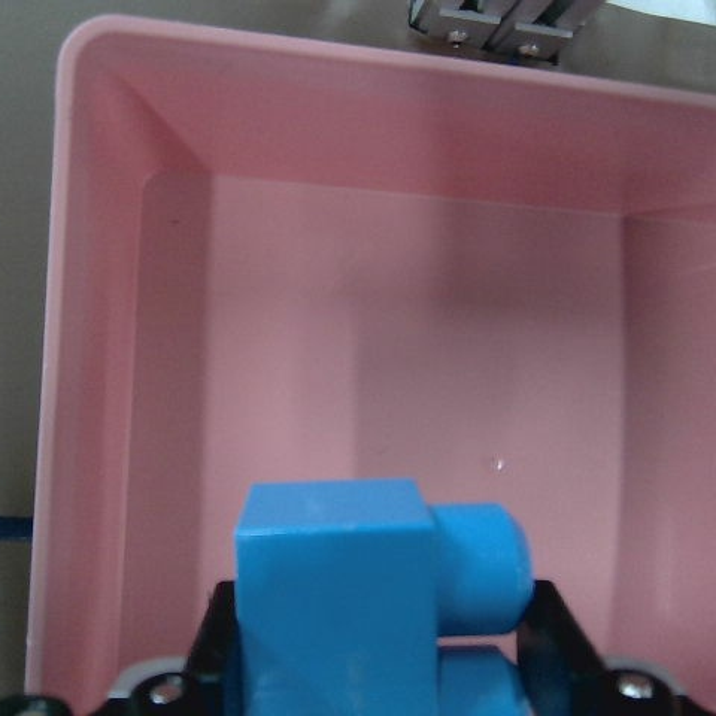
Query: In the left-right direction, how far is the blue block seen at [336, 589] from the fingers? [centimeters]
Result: 1.2 cm to the left
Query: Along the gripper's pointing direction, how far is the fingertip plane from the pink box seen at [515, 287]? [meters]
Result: ~0.152 m
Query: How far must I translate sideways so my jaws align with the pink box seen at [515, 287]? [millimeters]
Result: 64 mm to the right
